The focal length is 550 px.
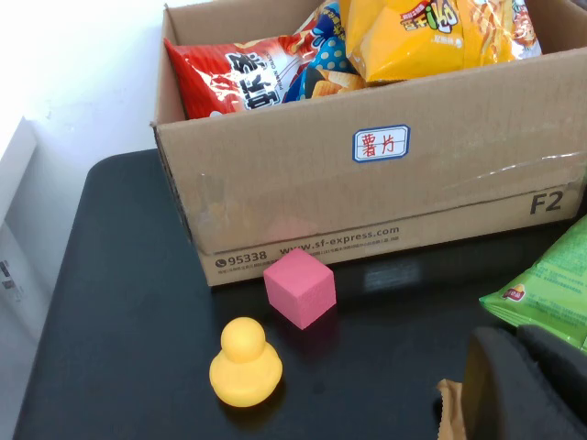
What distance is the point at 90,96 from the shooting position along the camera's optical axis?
0.584 meters

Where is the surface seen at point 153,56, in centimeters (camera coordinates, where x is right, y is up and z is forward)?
(-13.9, 17.4, 56.6)

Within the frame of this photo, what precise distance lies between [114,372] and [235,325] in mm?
99

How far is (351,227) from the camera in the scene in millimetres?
409

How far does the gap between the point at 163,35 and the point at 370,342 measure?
0.288 metres

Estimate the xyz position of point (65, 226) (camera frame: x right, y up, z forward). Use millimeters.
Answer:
(-273, 1, 679)

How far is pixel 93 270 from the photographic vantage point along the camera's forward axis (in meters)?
0.468

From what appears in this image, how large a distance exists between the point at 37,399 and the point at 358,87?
0.304 m

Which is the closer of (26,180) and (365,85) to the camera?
(365,85)

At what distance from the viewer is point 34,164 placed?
2.039 feet

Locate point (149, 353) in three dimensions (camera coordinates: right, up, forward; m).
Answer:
(-0.099, -0.089, 0.391)

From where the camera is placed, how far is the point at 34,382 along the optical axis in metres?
0.383

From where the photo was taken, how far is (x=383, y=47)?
0.357 metres

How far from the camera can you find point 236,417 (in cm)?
34.3

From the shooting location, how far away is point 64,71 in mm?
563

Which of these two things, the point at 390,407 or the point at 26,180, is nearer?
the point at 390,407

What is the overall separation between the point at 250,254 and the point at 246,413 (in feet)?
0.384

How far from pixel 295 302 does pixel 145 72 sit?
0.330 m

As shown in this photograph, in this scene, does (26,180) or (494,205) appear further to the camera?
(26,180)

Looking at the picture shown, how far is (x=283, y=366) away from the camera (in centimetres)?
36.8

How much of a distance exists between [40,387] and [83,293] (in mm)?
88
